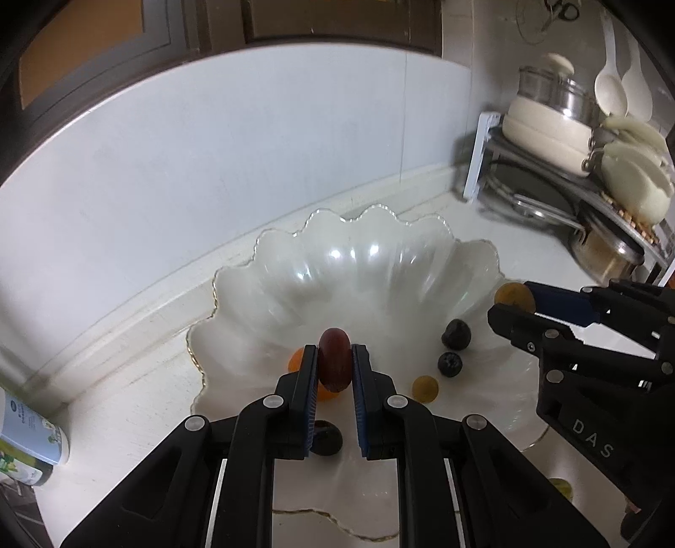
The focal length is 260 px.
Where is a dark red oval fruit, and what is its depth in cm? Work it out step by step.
Location: (333, 362)
Endpoints: (334, 327), (334, 392)
Apparent size = 392 - 327 = 65 px
Real size ~ 3.1 cm
Depth = focal length * real size / apparent size = 260 * 3.1 / 65 = 12.4 cm
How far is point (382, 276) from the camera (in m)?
0.272
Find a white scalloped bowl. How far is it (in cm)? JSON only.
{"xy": [383, 278], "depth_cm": 27.2}
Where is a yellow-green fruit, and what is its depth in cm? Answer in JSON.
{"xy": [514, 294], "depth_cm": 13.0}
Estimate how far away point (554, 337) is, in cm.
7.8
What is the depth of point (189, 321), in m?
0.259
